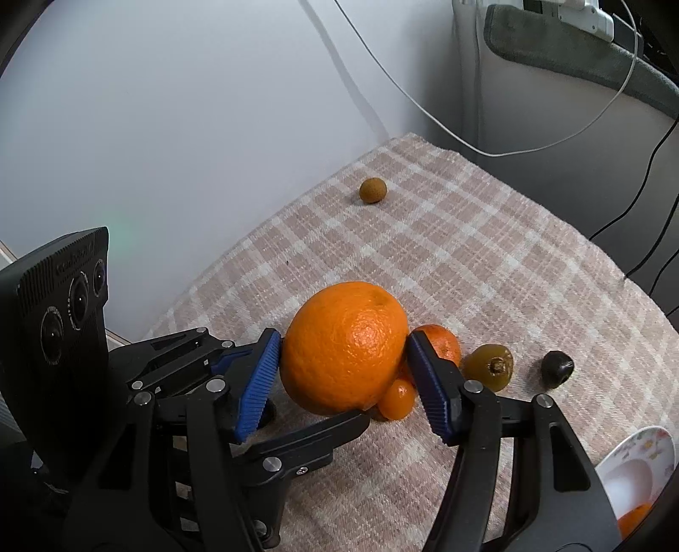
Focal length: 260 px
Is the strip of image to the left of the green-brown fruit seen at (488, 365) narrower than the strip to its right?
[A] yes
[B] no
=> B
If the small brown fruit seen at (372, 190) and the kumquat were slid sideways until both sat on one line of sight from the camera, which would block the view of the other, the small brown fruit seen at (372, 190) or the kumquat?
[A] the kumquat
[B] the small brown fruit
=> A
If the green-brown fruit seen at (488, 365) and the small brown fruit seen at (372, 190) were packed into a tray keeping their left-to-right order from the photo, which end would the small brown fruit seen at (372, 190) go in, left or right?
[A] left
[B] right
=> A
Which half of the photo would a careless crop have to discard to lose the part of the checked cloth seen at (488, 263), left or right?
[A] left
[B] right
=> B
